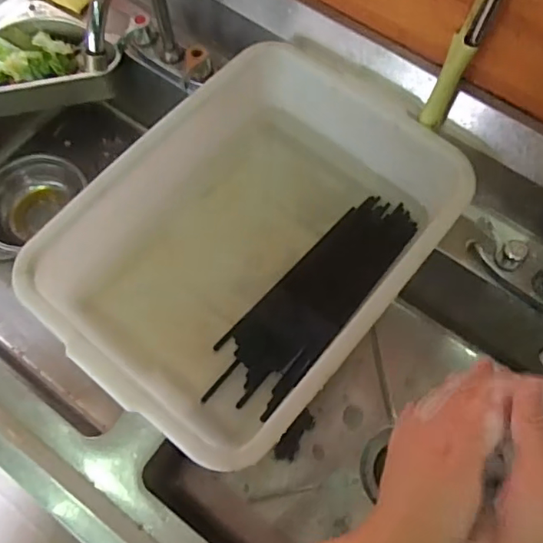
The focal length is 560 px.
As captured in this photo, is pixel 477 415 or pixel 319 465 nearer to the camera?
pixel 477 415

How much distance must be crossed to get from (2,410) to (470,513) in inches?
17.80

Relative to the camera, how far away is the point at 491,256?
636mm

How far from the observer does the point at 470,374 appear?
15.83 inches

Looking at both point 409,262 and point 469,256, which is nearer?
point 409,262

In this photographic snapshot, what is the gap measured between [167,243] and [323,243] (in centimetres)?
17.6

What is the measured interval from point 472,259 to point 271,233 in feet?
0.777

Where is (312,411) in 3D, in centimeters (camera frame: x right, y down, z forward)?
(5.6, 18.9, 76.3)

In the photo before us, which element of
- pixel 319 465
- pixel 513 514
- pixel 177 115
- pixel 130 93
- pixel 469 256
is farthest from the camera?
pixel 130 93

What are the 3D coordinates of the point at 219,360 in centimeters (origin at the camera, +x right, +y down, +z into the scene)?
(-5.5, 9.4, 59.6)

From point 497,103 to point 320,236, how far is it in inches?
9.26

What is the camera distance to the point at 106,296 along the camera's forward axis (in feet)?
1.932

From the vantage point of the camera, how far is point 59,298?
55.4cm

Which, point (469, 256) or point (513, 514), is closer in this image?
point (513, 514)

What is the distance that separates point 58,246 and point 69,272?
29 millimetres

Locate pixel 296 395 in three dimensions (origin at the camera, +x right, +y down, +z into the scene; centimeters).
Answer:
(2.1, 10.7, 48.7)

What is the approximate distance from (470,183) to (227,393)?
32.8 cm

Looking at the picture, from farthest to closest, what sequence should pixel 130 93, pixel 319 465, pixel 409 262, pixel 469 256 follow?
pixel 130 93 → pixel 319 465 → pixel 469 256 → pixel 409 262

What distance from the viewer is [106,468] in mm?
558

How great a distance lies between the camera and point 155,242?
615mm

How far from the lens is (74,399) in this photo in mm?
758

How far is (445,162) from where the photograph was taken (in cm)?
58.6

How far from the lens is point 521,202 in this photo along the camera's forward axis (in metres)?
0.649
